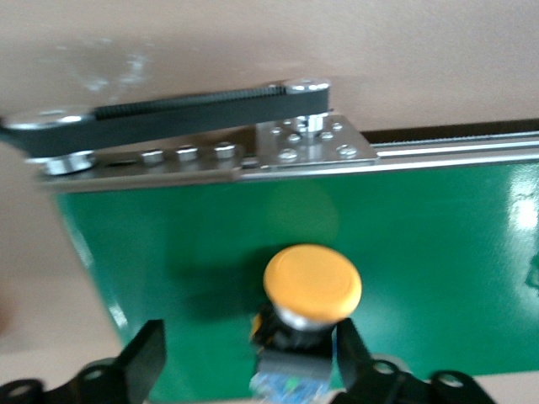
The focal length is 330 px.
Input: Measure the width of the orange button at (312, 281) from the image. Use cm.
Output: 4.1 cm
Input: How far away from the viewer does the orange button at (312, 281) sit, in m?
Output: 0.138 m
